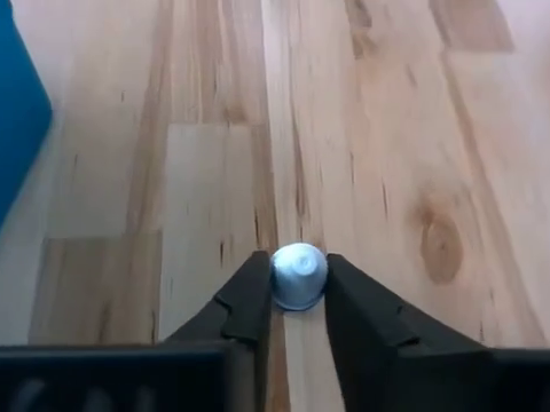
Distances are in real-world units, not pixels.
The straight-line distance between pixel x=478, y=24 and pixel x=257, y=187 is 155 millimetres.
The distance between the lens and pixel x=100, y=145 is 154 millimetres.
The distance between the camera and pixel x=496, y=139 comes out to 171 millimetres.
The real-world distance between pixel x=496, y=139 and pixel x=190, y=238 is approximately 144 millimetres.
